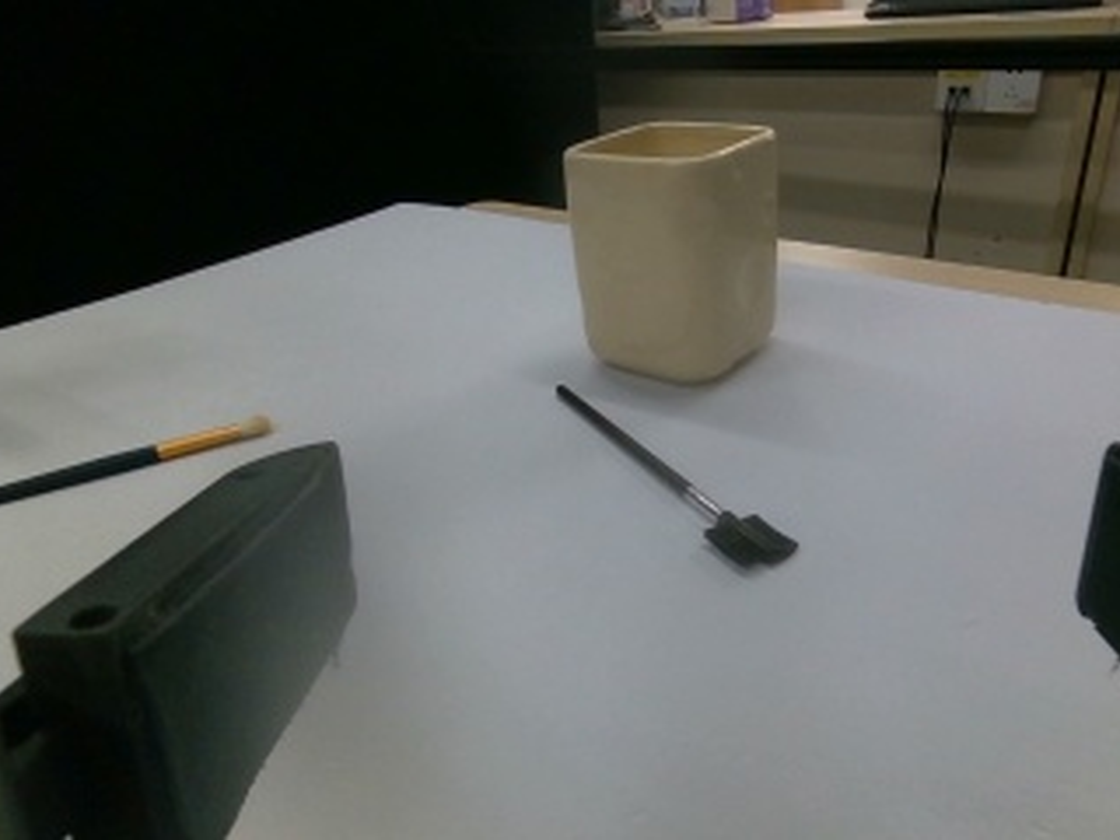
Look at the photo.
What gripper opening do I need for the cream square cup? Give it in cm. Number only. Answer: 9.8
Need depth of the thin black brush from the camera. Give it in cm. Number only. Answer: 30.5
